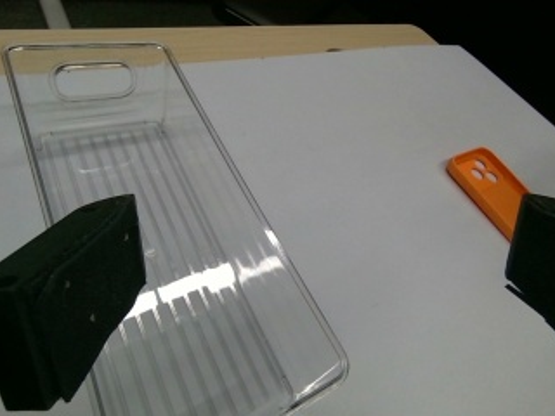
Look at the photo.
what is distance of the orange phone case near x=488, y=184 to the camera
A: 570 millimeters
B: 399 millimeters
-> B
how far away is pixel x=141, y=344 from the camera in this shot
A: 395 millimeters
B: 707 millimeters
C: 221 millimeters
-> C
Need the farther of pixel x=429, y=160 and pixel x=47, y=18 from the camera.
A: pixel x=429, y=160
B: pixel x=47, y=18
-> B
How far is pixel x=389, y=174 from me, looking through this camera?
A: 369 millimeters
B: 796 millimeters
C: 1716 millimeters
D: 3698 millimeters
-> A
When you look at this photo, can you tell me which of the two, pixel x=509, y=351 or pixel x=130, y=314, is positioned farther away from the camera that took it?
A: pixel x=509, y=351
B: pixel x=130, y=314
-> A
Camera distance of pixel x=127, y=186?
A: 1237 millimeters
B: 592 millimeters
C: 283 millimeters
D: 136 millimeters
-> C
